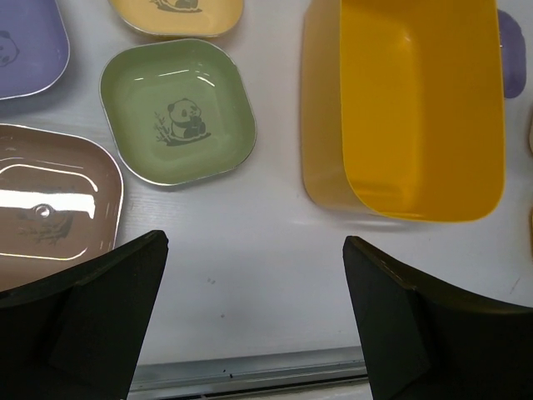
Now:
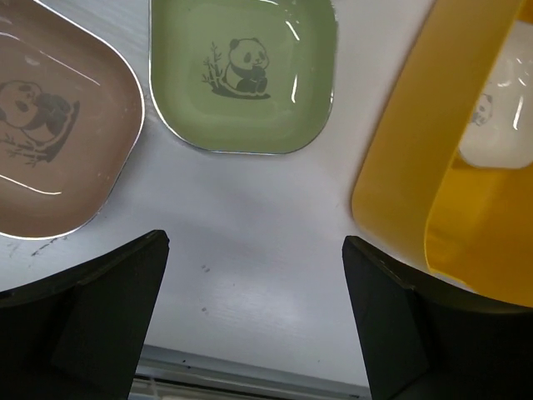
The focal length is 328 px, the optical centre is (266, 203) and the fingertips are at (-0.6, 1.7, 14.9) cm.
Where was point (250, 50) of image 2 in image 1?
[184, 107]
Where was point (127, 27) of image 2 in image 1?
[91, 124]
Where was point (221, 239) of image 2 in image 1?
[214, 252]
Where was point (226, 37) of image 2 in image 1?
[163, 105]
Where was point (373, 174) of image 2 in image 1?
[309, 159]
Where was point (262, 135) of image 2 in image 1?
[215, 162]
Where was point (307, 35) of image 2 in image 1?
[219, 80]
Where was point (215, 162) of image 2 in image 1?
[187, 194]
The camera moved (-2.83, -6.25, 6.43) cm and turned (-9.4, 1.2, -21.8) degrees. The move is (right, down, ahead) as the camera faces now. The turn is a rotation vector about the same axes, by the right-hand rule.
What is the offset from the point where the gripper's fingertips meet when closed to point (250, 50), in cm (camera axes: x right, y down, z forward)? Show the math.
In image 1: (184, 107)
Lens distortion: small
Corrected for the turn = (184, 107) rotated by (9.4, -1.2, 21.8) degrees = (226, 18)
Shift in y = 18 - 50 = -32 px
Pixels from centre = 18 - 203 = -185 px
Depth = (focal length · move down - pixels from centre · move ahead) / shift = (328 · (-6.25) - (-185) · 6.43) / (-32) = (-2050 - (-1189.55)) / (-32) = -860.45 / (-32) = 26.9 cm
Right of the camera = (x - centre x) · depth / focal length = (250 - 266) · 26.9 / 328 = -1.3 cm
Down from the camera = (y - centre y) · depth / focal length = (50 - 203) · 26.9 / 328 = -12.5 cm
Offset = (right, down, depth) - fingertips = (-1.3, -12.5, 26.9) - (-0.6, 1.7, 14.9) = (-0.7, -14.2, 12.0) cm
Between the fingers? no
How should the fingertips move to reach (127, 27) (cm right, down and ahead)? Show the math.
In image 1: (91, 124)
Lens distortion: small
Corrected for the turn = (91, 124) rotated by (9.4, -1.2, 21.8) degrees = (125, -3)
Shift in y = -3 - 27 = -30 px
Pixels from centre = -3 - 203 = -206 px
Depth = (focal length · move down - pixels from centre · move ahead) / shift = (328 · (-6.25) - (-206) · 6.43) / (-30) = (-2050 - (-1324.58)) / (-30) = -725.42 / (-30) = 24.2 cm
Right of the camera ≈ -10.5 cm
Down from the camera ≈ -13.1 cm
Offset = (right, down, depth) - fingertips = (-10.5, -13.1, 24.2) - (-0.6, 1.7, 14.9) = (-9.9, -14.8, 9.3) cm
Between the fingers? no
